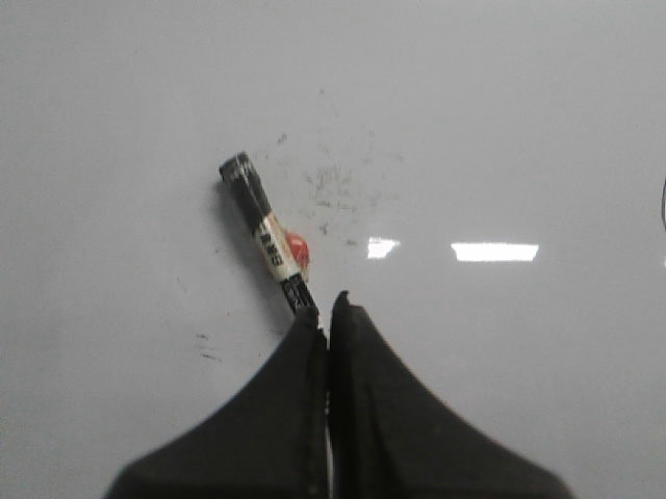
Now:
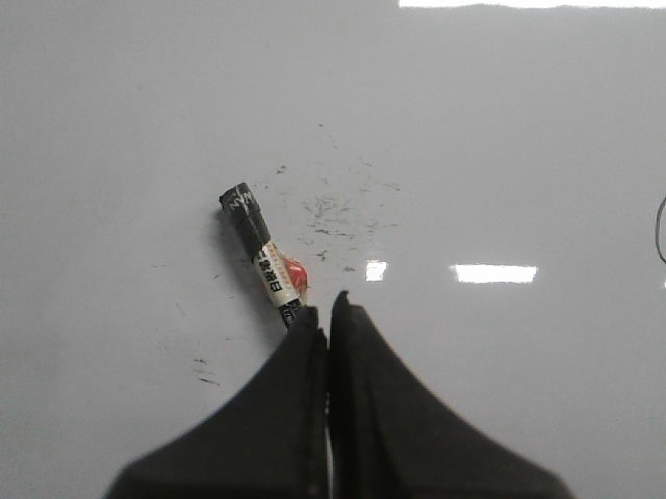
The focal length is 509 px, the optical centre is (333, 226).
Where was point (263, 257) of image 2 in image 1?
[264, 230]
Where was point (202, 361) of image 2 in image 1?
[203, 336]
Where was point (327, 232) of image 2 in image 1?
[328, 204]
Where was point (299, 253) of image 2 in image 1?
[300, 226]
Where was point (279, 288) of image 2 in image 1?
[280, 262]
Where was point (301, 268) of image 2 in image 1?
[302, 242]
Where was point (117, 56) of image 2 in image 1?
[112, 24]
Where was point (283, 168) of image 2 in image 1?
[284, 137]
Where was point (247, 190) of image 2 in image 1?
[247, 160]
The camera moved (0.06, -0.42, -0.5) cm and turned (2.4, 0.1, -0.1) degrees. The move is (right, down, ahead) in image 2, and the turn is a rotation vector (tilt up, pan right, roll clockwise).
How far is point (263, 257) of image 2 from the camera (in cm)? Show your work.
In image 1: (264, 230)
Lens distortion: small
With the camera's turn undone = (264, 230) rotated by (-2.4, -0.1, 0.1) degrees = (263, 251)
Parallax in y = 251 - 257 = -6 px, too small to triangulate
Depth by eye ~ 31.1 cm
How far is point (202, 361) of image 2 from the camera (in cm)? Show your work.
In image 1: (203, 336)
Lens distortion: small
With the camera's turn undone = (203, 336) rotated by (-2.4, -0.1, 0.1) degrees = (201, 358)
Parallax in y = 358 - 361 = -3 px, too small to triangulate
Depth by eye ~ 32.8 cm
